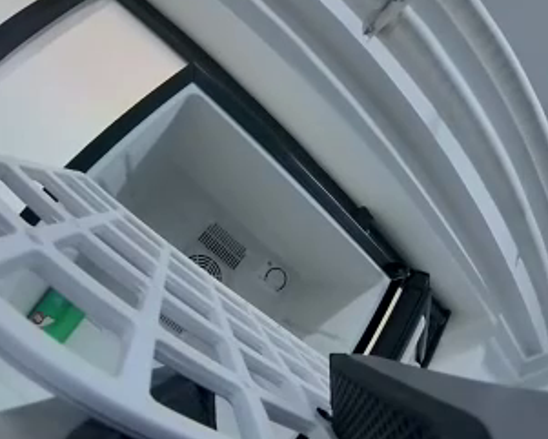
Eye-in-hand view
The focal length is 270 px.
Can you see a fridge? Yes.
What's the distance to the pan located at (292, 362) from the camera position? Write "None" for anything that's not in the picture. None
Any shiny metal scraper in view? No.
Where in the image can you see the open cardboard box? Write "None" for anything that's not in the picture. None
